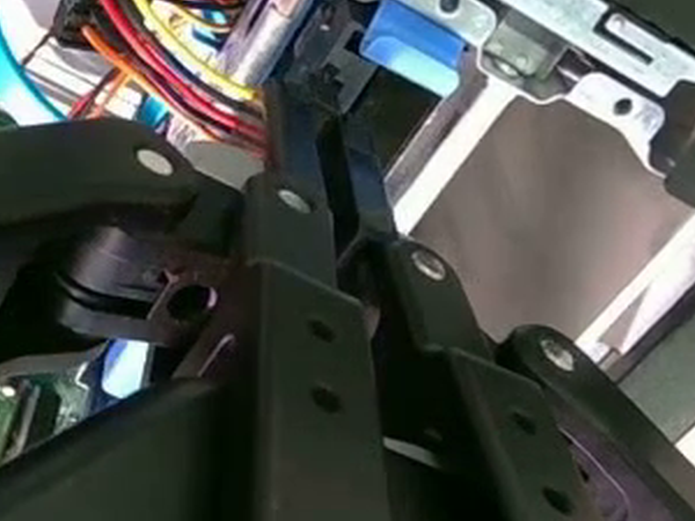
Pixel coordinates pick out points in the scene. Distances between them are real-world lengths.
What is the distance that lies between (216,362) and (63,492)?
0.093ft

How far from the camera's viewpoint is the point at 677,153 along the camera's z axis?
0.157m

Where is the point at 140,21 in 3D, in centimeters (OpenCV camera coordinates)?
(-3.8, -4.3, 16.1)

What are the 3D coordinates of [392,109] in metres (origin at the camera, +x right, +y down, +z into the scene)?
(0.008, -0.027, 0.165)

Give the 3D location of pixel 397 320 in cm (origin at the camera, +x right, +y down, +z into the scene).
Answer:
(0.6, 0.7, 11.6)

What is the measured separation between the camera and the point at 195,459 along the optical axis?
0.081m

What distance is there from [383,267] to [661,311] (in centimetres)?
7.0

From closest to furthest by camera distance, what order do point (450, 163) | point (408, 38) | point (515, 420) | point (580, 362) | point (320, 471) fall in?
point (320, 471)
point (515, 420)
point (580, 362)
point (408, 38)
point (450, 163)

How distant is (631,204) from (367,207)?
0.084 meters

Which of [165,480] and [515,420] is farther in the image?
[515,420]

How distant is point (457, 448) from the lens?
0.318 ft

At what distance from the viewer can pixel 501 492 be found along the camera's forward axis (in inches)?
3.43

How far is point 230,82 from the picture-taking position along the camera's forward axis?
0.548 feet

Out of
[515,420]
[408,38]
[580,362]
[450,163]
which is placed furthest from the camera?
[450,163]

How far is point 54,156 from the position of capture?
9.9cm

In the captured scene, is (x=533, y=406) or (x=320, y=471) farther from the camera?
(x=533, y=406)

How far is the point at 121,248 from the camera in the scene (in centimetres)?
10.5

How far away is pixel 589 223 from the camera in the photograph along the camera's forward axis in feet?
0.716

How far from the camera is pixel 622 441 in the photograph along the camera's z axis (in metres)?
0.111

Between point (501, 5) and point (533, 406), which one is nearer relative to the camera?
point (533, 406)

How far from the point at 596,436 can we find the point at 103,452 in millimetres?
61

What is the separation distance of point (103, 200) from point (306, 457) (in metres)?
0.039
